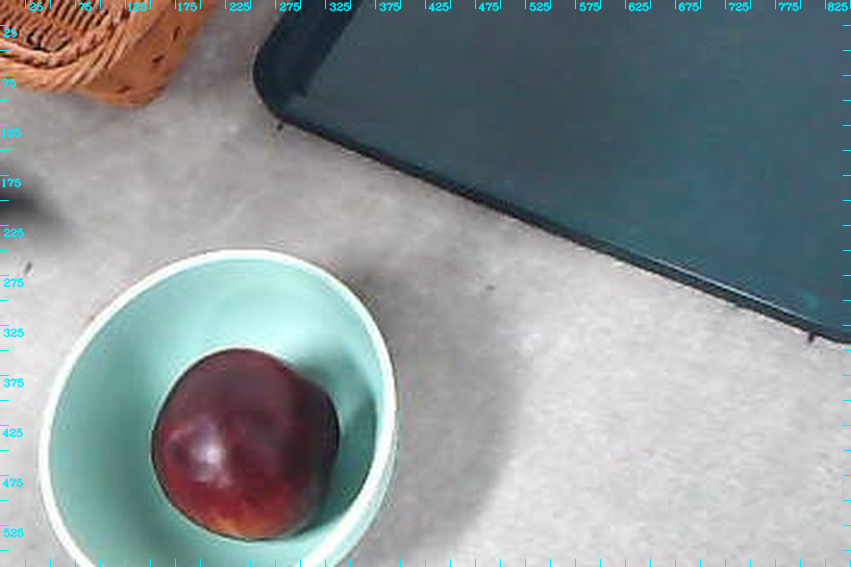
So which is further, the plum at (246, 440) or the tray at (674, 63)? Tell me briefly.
Farther: the tray

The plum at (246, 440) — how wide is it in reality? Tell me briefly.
Maybe 5.9 cm.

